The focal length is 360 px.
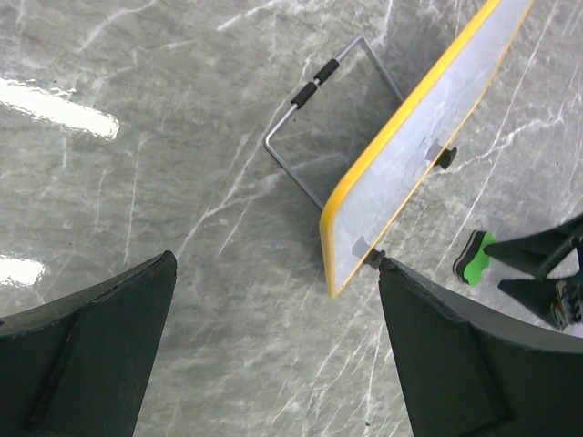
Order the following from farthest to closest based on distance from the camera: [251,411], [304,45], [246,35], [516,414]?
1. [251,411]
2. [304,45]
3. [246,35]
4. [516,414]

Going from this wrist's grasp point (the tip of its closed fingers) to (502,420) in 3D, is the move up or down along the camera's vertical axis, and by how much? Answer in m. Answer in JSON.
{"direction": "down", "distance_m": 0.020}

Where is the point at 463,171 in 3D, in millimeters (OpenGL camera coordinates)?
(222, 63, -455)

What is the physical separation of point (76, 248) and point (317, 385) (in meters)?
0.27

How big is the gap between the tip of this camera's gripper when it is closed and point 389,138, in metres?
0.08

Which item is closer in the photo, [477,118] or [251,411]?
[251,411]

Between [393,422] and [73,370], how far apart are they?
1.528ft

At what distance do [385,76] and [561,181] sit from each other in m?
0.42

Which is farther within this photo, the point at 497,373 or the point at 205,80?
the point at 205,80

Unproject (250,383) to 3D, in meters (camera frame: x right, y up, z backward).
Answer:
(-0.037, -0.155, -0.338)

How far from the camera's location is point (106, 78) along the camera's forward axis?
0.25 meters

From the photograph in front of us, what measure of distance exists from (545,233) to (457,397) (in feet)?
1.35

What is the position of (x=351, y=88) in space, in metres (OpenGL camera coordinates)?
(0.060, 0.131, -0.353)

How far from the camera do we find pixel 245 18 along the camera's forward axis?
0.959 feet

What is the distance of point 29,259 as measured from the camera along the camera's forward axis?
240 mm

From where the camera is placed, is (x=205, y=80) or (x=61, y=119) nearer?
(x=61, y=119)

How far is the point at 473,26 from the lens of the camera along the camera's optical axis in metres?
0.19

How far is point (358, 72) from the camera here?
35.5cm

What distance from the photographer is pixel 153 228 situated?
0.28m

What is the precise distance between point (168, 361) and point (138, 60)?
238 millimetres

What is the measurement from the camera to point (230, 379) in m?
0.33

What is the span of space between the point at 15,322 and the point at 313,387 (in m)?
0.35

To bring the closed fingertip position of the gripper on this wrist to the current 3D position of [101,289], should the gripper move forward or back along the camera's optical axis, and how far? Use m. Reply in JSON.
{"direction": "back", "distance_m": 0.047}

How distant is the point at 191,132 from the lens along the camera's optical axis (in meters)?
0.28

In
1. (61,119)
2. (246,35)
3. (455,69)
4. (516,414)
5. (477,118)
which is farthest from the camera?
(477,118)

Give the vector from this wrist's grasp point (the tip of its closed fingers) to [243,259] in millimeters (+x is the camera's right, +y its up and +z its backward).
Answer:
(-36, -17, -170)

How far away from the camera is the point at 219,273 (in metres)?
0.31
